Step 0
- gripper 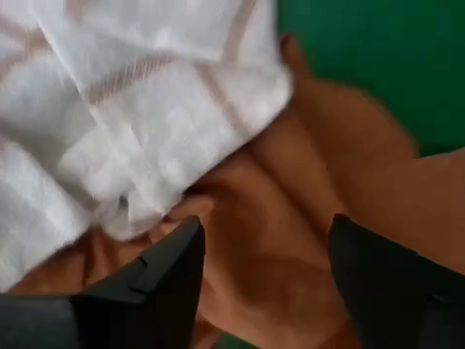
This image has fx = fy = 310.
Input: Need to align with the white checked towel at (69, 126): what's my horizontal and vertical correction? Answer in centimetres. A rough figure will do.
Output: left: 7, up: 3
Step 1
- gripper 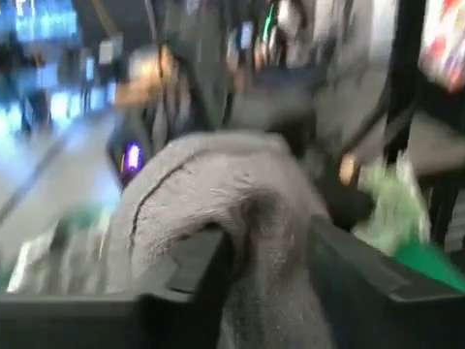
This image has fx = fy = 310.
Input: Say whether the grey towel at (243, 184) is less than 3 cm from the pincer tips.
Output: Yes.
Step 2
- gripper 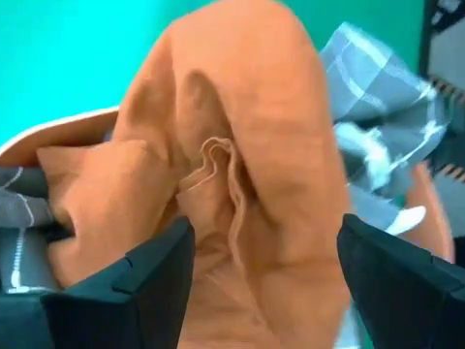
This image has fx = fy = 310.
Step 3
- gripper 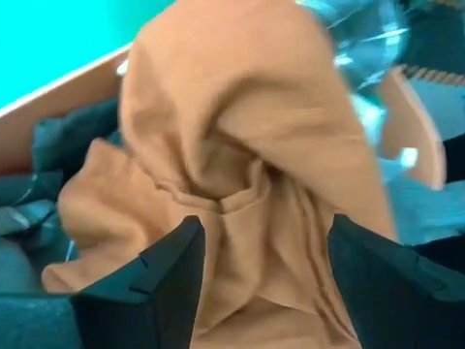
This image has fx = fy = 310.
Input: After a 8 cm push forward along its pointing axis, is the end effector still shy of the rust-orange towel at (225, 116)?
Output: No.
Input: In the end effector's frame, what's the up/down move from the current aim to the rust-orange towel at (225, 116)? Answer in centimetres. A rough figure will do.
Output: up: 3
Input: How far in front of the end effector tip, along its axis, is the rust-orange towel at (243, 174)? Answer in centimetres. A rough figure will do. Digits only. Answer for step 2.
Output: 4
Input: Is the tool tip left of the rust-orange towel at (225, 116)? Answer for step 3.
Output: No.
